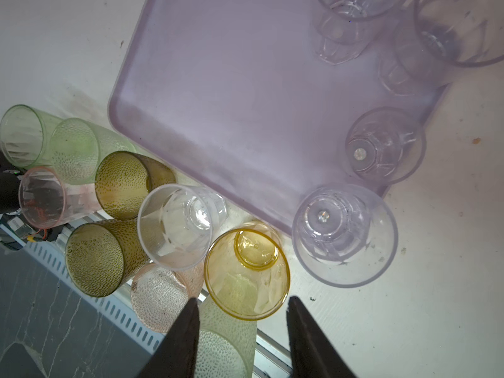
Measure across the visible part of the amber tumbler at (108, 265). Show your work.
Real size ≈ 6.9 cm
Edge pixels: (94, 223), (116, 289)
Size in pixels = √((116 - 94)² + (289 - 223)²) = 70 px
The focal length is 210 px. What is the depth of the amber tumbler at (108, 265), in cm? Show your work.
Depth = focal length · real size / size in pixels = 210 · 6.9 / 70 = 20.7 cm
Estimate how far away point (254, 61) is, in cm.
27.3
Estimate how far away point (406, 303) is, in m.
0.253
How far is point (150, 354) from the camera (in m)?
0.327
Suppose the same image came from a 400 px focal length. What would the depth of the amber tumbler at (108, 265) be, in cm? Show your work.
Depth = focal length · real size / size in pixels = 400 · 6.9 / 70 = 39.4 cm
